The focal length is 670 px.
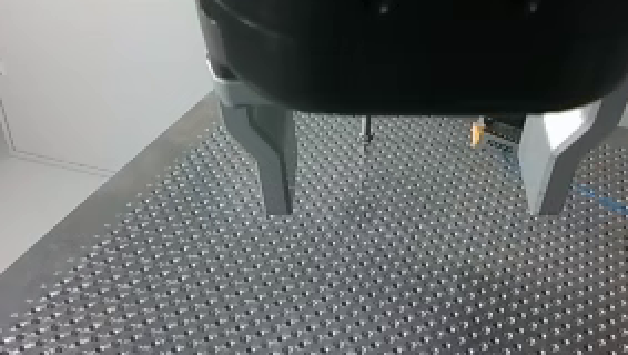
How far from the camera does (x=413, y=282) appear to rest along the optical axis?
0.658m

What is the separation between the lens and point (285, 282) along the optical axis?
0.658 metres

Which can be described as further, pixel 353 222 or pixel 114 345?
pixel 353 222

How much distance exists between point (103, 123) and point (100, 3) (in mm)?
363

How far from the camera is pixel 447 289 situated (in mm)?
650

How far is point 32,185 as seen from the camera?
2.006 meters

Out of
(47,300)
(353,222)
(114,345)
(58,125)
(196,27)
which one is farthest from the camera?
(58,125)

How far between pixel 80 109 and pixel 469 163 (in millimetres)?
1379

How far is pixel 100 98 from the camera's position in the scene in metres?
1.876

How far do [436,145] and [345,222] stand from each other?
210 mm

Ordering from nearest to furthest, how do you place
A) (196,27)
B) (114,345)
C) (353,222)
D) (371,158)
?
1. (114,345)
2. (353,222)
3. (371,158)
4. (196,27)

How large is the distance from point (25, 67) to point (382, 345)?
1.627 metres

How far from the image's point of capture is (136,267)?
0.678 metres

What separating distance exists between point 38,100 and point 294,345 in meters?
1.603

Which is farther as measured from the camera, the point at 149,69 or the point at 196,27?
the point at 149,69

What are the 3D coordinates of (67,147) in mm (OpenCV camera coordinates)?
(-714, -88, 2024)

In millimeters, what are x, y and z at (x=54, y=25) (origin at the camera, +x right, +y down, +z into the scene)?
(-667, -393, 1792)

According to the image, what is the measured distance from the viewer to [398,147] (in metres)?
0.874

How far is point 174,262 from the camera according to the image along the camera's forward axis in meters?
0.682

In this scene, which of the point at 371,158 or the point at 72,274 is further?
the point at 371,158

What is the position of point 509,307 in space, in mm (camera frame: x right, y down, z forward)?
(185, 123, 630)

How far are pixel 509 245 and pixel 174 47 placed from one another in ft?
3.923

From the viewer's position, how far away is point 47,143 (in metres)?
2.039
